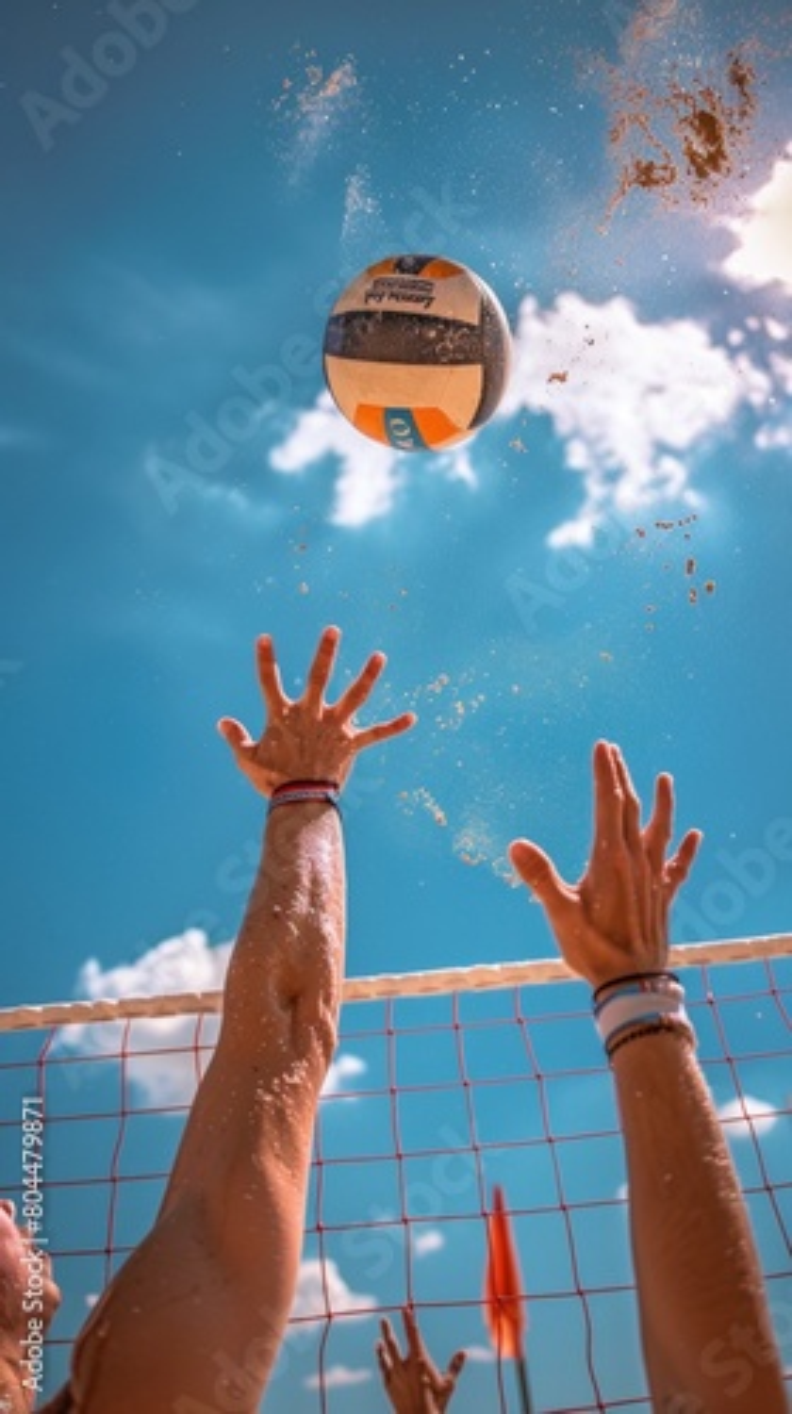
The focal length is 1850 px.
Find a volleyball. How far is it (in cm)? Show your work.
Pixel: (417, 352)
Edges: (417, 255), (420, 451)
Size in pixels = sqrt((420 - 417)**2 + (451 - 255)**2) = 196 px
True size ~ 21.2 cm
Distance from the camera = focal length * true size / size in pixels = 1850 * 21.2 / 196 = 200.1 cm
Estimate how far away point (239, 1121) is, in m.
0.767
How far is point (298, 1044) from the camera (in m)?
0.811
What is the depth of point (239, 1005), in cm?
82.5
